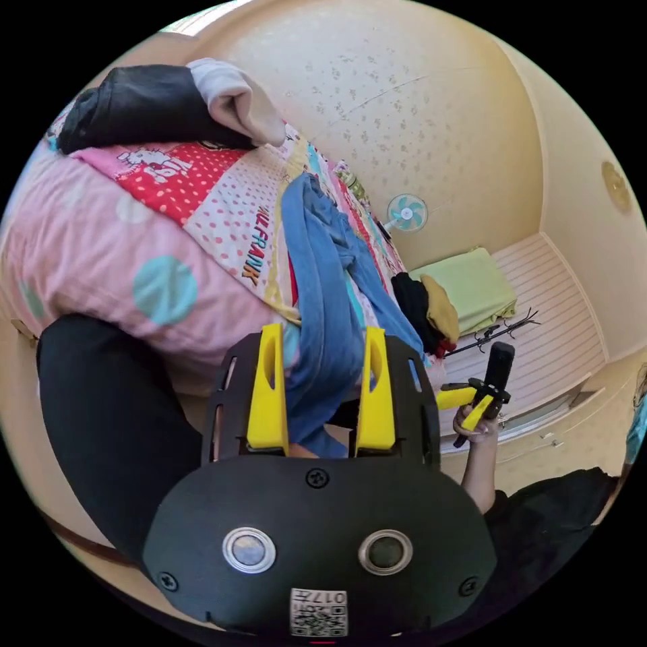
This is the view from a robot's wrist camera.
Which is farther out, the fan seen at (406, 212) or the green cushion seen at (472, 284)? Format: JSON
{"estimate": "green cushion"}
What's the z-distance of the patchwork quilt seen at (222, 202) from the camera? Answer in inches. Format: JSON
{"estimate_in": 9}
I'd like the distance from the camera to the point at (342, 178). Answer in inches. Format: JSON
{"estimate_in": 49}
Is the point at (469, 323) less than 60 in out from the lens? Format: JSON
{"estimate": false}
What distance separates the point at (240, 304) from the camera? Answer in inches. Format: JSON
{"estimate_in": 9}
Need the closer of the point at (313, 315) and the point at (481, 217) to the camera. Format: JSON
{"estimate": "point at (313, 315)"}
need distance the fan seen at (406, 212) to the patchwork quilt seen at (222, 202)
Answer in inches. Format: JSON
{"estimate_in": 71}
